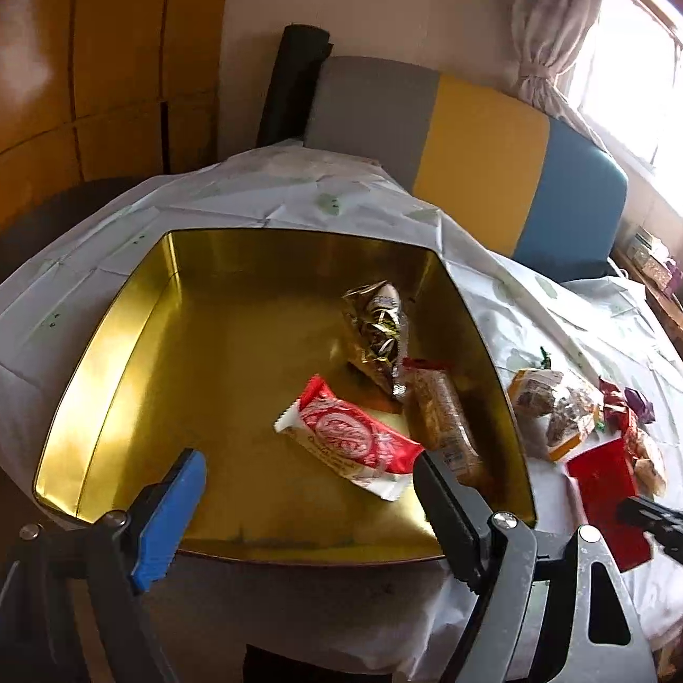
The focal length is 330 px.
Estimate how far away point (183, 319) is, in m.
0.277
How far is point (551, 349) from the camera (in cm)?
31.1
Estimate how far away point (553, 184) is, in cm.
66.9
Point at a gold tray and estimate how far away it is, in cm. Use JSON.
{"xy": [221, 326], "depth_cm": 27.6}
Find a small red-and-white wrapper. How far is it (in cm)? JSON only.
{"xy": [359, 447], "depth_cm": 18.7}
